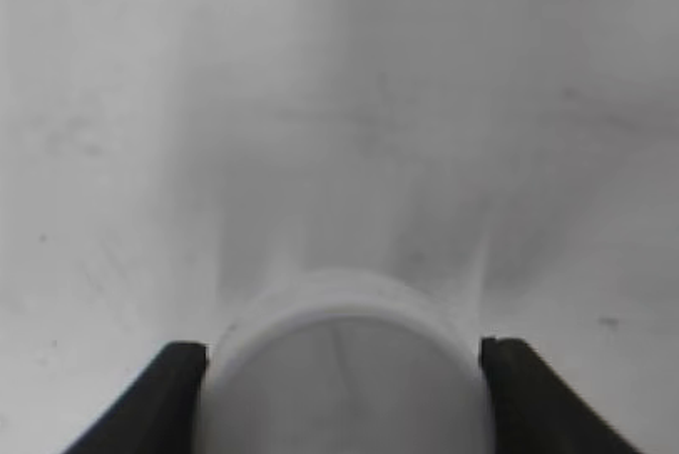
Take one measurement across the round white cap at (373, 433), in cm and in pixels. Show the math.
Actual size ≈ 3.7 cm
Endpoints: (194, 433), (492, 433)
Size in pixels = 492 - 194 = 298 px
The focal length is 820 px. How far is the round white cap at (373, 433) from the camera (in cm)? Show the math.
Distance = focal length · actual size / size in pixels = 820 · 3.7 / 298 = 10.2 cm
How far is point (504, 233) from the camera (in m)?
0.130
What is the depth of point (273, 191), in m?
0.131
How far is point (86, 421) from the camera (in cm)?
14.3
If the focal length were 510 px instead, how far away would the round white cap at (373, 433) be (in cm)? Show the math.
Distance = focal length · actual size / size in pixels = 510 · 3.7 / 298 = 6.3 cm
